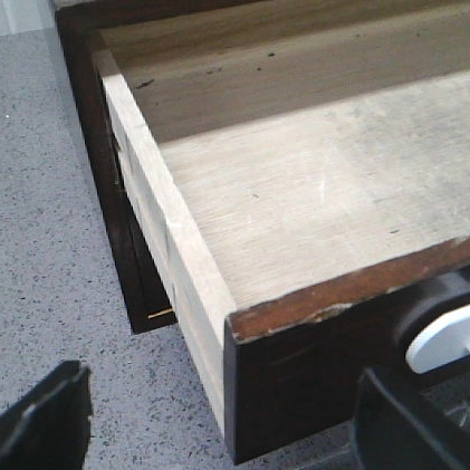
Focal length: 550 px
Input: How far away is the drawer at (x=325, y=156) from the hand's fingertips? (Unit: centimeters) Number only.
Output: 20.3
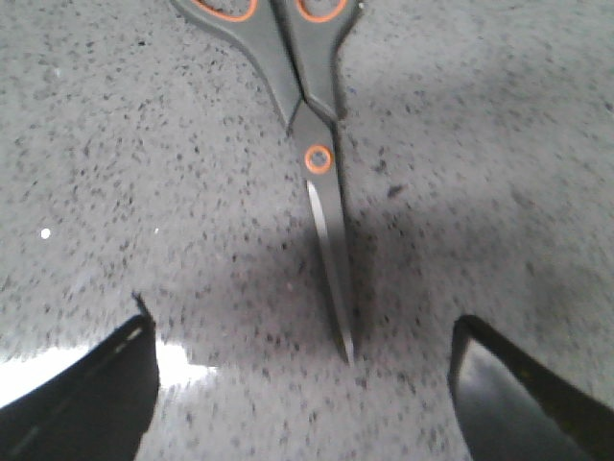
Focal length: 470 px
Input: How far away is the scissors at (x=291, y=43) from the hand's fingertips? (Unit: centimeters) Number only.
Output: 13.1
